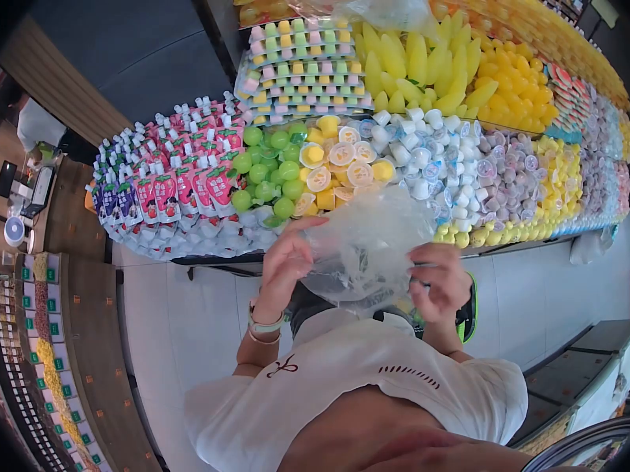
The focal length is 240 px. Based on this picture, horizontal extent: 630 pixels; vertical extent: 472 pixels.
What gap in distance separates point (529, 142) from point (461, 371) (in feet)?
2.355

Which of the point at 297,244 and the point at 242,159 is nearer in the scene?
the point at 297,244

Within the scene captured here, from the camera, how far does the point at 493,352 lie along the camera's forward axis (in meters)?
1.233

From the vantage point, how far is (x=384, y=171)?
1.610ft

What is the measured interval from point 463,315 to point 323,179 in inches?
19.69

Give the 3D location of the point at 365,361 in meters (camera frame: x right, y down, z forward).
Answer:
(0.062, 0.158, 0.267)

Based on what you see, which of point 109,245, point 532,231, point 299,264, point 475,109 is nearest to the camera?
point 299,264

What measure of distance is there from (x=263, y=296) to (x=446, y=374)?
0.254 metres

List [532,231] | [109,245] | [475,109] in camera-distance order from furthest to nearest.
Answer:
[109,245], [532,231], [475,109]

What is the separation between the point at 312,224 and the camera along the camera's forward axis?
30.8 centimetres

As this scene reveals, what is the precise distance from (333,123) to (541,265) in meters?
2.149

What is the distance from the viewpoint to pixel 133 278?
1526 mm

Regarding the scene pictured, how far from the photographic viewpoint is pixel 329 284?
0.292 meters

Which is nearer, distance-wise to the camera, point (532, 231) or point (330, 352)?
point (330, 352)

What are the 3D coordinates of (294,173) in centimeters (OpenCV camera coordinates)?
(-4.3, -13.5, 50.5)

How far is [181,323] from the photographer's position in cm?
142.6

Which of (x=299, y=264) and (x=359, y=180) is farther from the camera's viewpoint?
(x=359, y=180)

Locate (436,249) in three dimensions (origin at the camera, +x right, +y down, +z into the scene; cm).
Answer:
(12.8, 1.5, 23.2)

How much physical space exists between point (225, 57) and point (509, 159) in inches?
30.32

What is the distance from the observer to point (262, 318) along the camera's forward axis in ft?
1.066

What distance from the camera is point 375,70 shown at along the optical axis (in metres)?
0.402

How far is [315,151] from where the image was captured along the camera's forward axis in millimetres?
496

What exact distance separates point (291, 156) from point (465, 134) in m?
0.430
